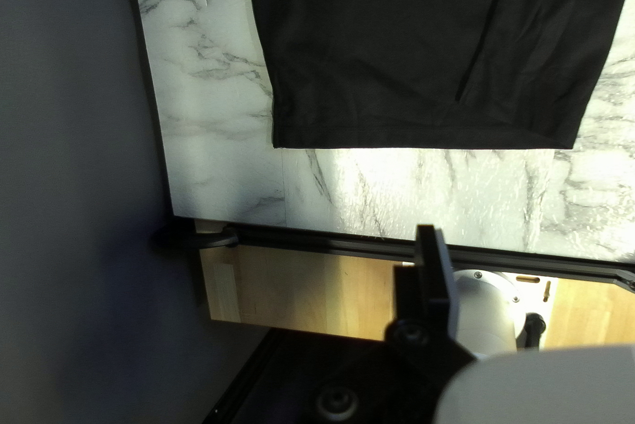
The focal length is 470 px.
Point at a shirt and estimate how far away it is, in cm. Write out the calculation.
Location: (426, 83)
Edge pixels: (269, 74), (600, 74)
Apparent size = 600 - 269 = 331 px
Physical size ~ 34.2 cm
Depth = focal length * physical size / apparent size = 470 * 34.2 / 331 = 48.6 cm
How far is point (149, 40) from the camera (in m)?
0.53
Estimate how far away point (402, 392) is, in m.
0.10
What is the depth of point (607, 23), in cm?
43.8
